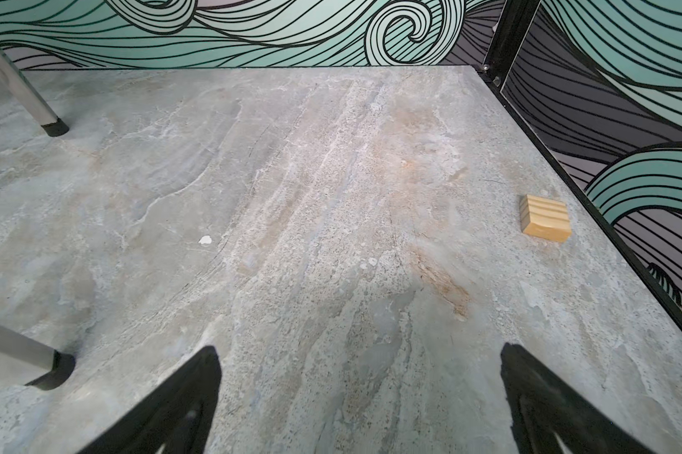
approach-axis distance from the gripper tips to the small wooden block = 130 mm
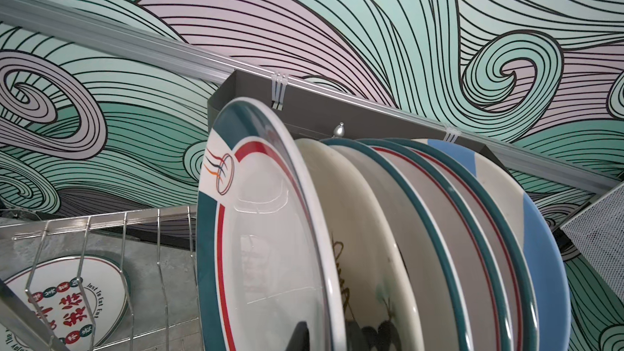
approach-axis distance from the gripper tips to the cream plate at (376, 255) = 16 mm
